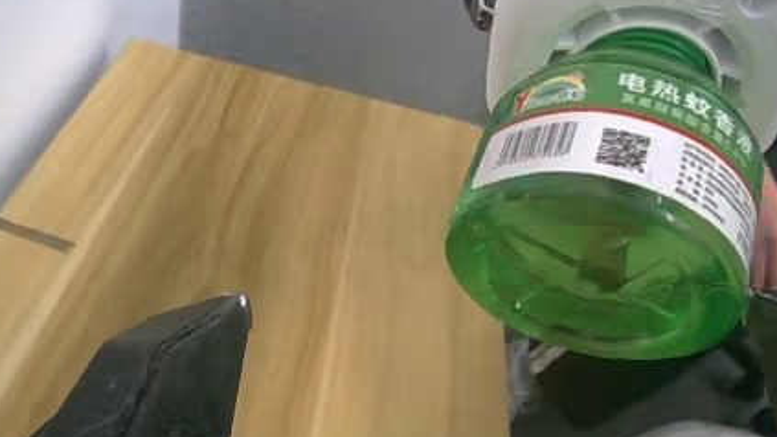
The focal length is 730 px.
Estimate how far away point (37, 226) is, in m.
0.39
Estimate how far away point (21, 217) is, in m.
0.39
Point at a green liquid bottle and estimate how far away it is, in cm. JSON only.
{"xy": [601, 235], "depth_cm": 9.4}
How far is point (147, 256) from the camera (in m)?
0.39
